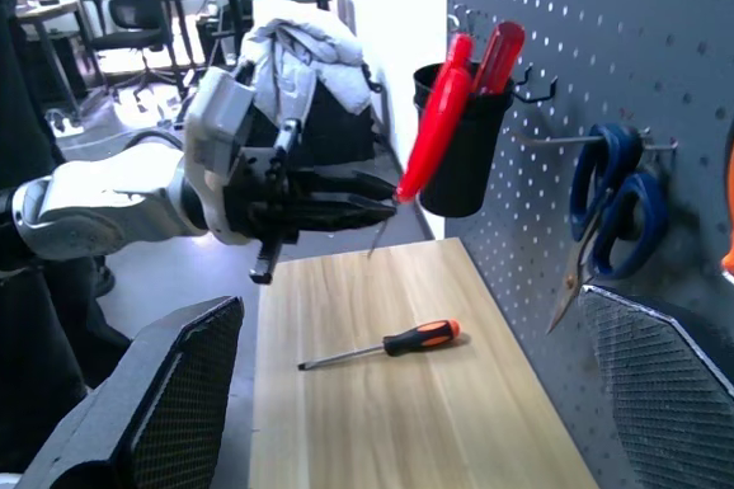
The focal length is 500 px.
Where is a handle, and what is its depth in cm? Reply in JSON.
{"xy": [641, 189], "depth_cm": 27.2}
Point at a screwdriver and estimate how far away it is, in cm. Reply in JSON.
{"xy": [429, 335], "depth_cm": 55.5}
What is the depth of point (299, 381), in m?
0.533
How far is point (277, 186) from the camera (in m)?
0.338
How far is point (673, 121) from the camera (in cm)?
25.7
